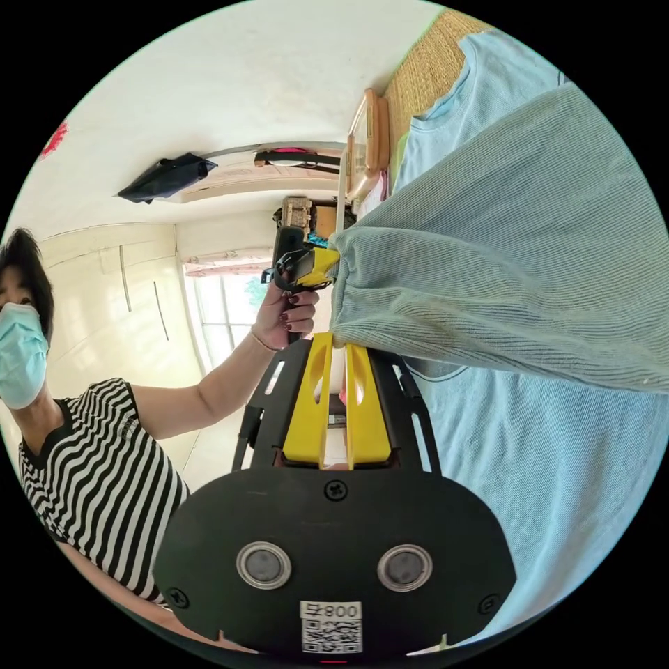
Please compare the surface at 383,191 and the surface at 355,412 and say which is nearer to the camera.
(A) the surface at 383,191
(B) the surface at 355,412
(B) the surface at 355,412
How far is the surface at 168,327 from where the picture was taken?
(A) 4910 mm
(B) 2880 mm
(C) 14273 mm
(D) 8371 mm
(B) 2880 mm
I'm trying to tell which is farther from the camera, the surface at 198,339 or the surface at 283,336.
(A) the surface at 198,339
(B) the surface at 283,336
(A) the surface at 198,339
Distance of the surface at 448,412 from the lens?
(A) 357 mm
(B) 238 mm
(B) 238 mm
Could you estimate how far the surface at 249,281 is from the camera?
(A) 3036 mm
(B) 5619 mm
(A) 3036 mm
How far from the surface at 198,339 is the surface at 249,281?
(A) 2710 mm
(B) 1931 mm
(B) 1931 mm
